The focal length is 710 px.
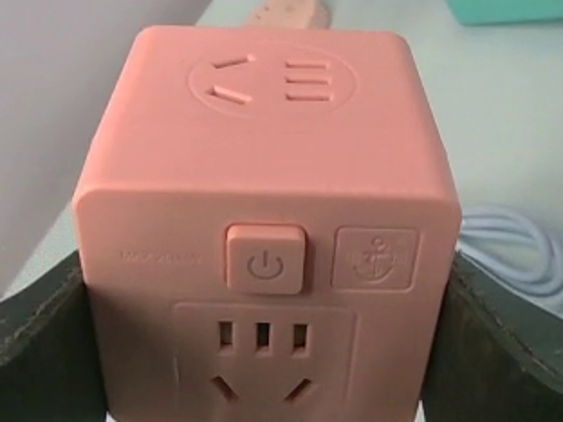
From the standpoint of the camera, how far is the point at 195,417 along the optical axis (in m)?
0.13

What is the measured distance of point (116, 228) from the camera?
0.11 metres

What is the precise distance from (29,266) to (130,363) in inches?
31.37

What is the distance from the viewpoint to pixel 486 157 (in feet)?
1.75

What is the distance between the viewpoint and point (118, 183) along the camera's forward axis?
10.7 centimetres

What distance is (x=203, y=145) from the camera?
11.6 cm

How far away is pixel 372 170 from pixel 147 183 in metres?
0.04

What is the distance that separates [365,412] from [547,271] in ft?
1.15

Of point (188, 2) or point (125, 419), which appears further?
point (188, 2)

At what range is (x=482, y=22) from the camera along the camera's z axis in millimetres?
602

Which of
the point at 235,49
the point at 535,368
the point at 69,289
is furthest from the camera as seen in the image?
the point at 235,49

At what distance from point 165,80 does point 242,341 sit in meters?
0.05

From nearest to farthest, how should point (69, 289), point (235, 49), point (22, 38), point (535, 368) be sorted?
1. point (535, 368)
2. point (69, 289)
3. point (235, 49)
4. point (22, 38)

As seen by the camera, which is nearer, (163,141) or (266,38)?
(163,141)

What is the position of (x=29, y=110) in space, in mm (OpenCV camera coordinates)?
(-303, -120, 838)

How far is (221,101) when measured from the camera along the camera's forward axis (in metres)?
0.13

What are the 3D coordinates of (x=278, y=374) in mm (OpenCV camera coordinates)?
(-1, 28, 123)

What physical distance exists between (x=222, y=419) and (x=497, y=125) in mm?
463

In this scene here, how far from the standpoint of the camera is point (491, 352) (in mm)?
96

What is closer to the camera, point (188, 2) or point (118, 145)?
point (118, 145)

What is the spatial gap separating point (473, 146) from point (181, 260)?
46.7 centimetres

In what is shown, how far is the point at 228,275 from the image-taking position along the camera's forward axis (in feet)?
0.36

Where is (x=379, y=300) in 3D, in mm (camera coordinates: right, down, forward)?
(16, 14, 116)
